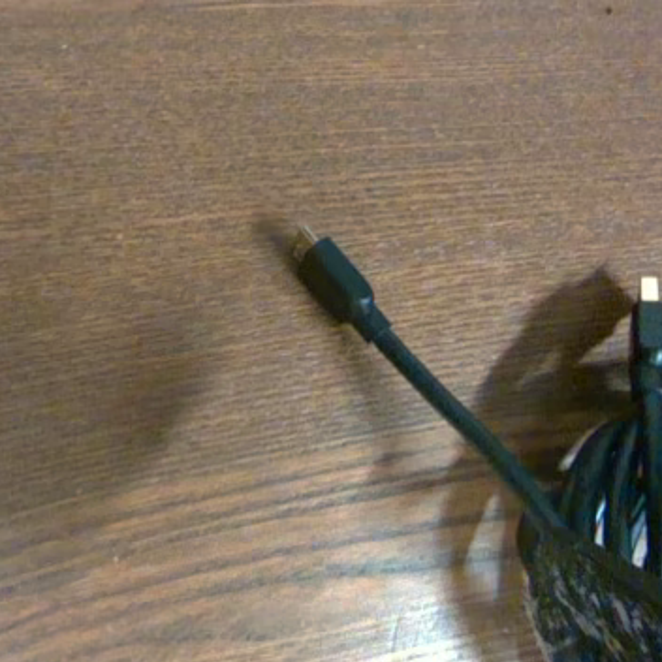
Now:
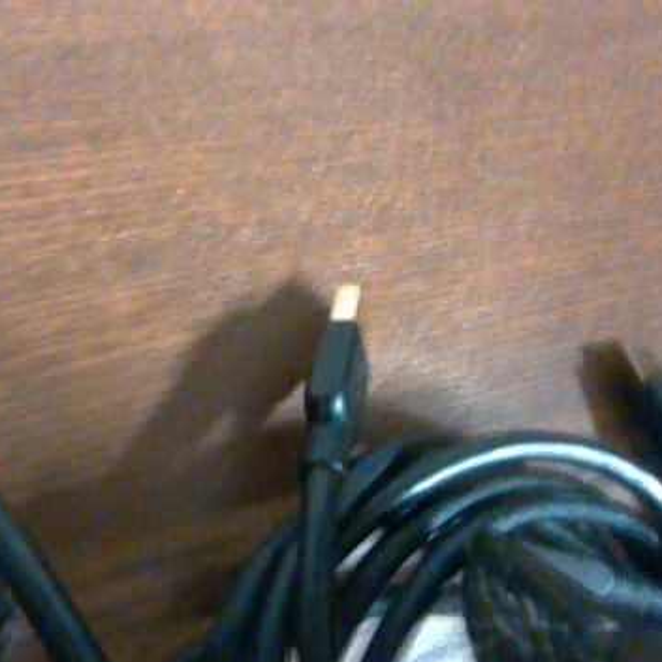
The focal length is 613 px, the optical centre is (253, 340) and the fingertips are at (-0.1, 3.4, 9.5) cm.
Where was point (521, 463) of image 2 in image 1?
out of view
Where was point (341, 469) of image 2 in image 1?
out of view
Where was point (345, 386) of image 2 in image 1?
out of view
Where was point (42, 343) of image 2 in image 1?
[453, 289]
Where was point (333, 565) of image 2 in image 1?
out of view
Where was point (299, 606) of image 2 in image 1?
[647, 468]
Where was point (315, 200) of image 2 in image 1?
[626, 208]
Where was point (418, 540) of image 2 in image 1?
out of view
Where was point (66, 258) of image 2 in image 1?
[467, 236]
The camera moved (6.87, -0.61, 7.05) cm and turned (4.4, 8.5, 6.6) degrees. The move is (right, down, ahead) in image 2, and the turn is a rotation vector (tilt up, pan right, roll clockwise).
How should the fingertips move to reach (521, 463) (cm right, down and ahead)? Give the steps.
Same point in image 1: out of view, so can't triangulate
Depth by eye ≈ 11.3 cm
Right of the camera = (x - centre x) × depth / focal length = (521 - 253) × 11.3 / 613 = 4.9 cm
Down from the camera = (y - centre y) × depth / focal length = (463 - 340) × 11.3 / 613 = 2.3 cm
Offset = (right, down, depth) - fingertips = (4.9, 2.3, 11.3) - (-0.1, 3.4, 9.5) = (5.0, -1.1, 1.8) cm
If I closed now, would that point be between the fingertips? no
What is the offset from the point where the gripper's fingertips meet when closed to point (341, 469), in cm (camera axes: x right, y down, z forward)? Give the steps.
Same point in image 1: out of view, so can't triangulate
Depth by eye ≈ 9.6 cm
Right of the camera = (x - centre x) × depth / focal length = (341 - 253) × 9.6 / 613 = 1.4 cm
Down from the camera = (y - centre y) × depth / focal length = (469 - 340) × 9.6 / 613 = 2.0 cm
Offset = (right, down, depth) - fingertips = (1.4, 2.0, 9.6) - (-0.1, 3.4, 9.5) = (1.5, -1.4, 0.1) cm
If I closed now, would that point be between the fingertips? maybe
